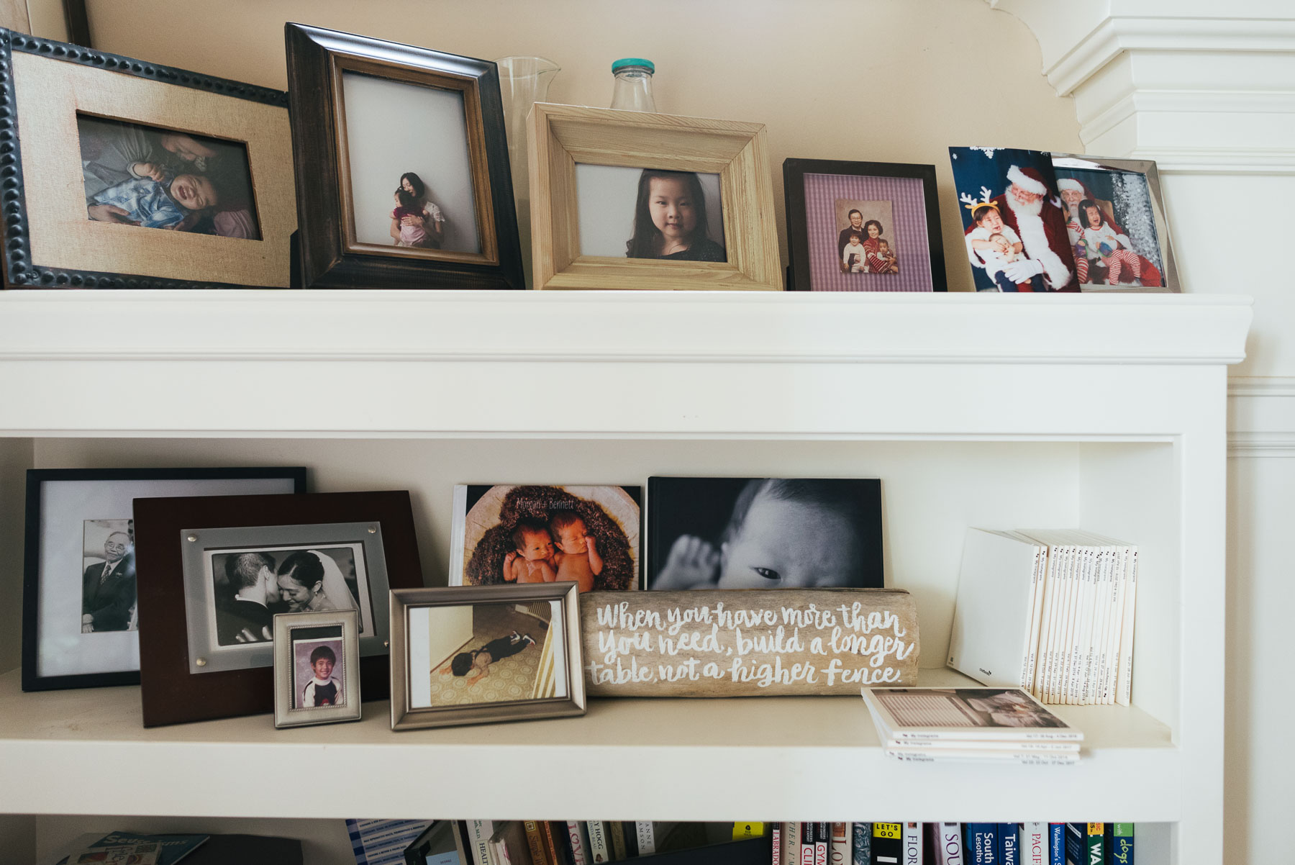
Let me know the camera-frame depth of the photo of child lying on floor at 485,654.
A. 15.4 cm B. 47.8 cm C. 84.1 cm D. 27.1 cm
C
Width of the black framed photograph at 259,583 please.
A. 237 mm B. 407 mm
A
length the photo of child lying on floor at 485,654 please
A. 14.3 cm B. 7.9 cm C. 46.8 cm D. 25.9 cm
A
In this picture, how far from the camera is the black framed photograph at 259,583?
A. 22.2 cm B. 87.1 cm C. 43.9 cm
B
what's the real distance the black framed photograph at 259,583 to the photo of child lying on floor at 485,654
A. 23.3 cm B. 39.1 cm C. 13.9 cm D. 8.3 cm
A
